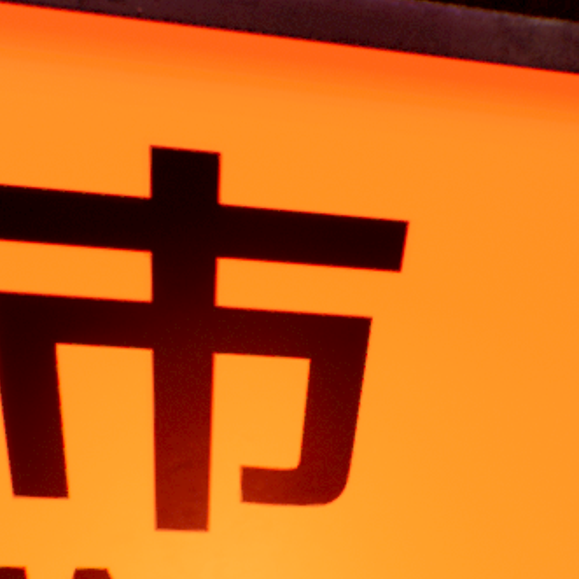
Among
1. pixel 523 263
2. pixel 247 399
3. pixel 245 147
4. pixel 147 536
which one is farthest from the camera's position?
pixel 147 536

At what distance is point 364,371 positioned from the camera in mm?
1165

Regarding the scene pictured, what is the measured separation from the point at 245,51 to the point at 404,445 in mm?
848

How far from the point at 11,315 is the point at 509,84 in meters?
1.02

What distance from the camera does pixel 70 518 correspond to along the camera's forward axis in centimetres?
125

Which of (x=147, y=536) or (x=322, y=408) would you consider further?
(x=147, y=536)

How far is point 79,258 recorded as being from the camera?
108 cm

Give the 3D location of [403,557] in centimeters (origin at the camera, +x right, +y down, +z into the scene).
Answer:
(28, 67, 132)

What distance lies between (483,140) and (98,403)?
92 centimetres

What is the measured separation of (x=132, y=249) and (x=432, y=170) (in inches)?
22.8

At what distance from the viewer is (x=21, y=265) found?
1.08 metres

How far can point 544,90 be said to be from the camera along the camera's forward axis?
102 cm

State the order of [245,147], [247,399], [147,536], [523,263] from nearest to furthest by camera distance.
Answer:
[245,147] → [523,263] → [247,399] → [147,536]

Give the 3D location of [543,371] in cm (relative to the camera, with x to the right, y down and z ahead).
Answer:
(55, 18, 118)

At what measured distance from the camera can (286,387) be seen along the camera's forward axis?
1.17 m

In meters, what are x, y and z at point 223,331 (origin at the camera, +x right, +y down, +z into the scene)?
(-0.13, 0.09, 1.13)

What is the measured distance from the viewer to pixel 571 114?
1027mm

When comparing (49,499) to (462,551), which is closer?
(49,499)

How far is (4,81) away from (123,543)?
0.98 meters

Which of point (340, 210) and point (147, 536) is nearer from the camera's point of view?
point (340, 210)

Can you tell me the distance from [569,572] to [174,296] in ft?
3.99

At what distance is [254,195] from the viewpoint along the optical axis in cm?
106

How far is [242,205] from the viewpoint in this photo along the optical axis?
1.06 m
